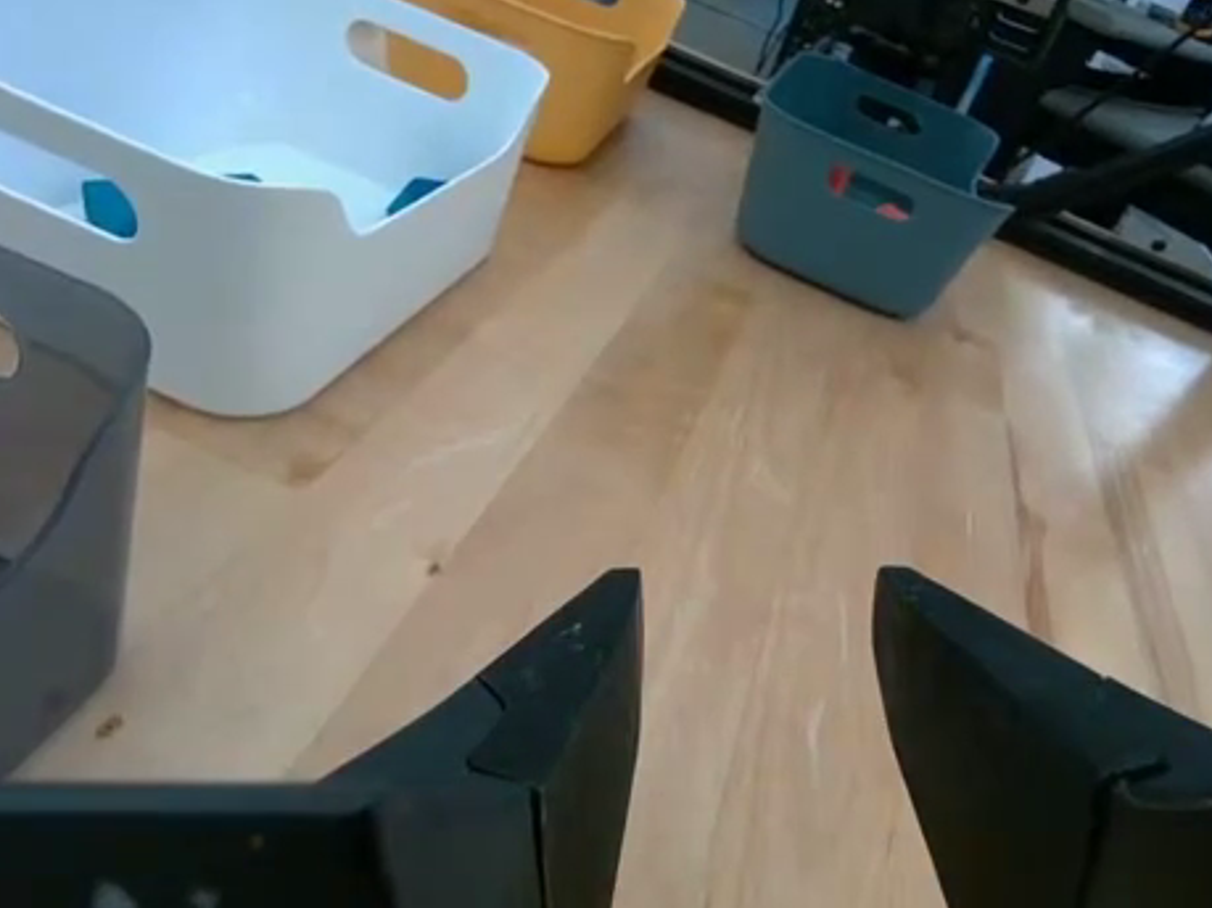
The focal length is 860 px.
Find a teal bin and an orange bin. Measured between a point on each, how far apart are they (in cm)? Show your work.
Teal bin: at (867, 215), depth ~ 43.7 cm
Orange bin: at (598, 43), depth ~ 43.1 cm
Offset in the image plane ~ 16.2 cm
Depth offset = 43.7 - 43.1 = 0.6 cm
Total distance = sqrt(offset in the image plane**2 + depth offset**2) = sqrt(16.2**2 + 0.6**2) = 16.2 cm
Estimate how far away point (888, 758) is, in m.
0.238
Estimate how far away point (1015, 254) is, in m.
0.649
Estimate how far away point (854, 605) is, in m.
0.282
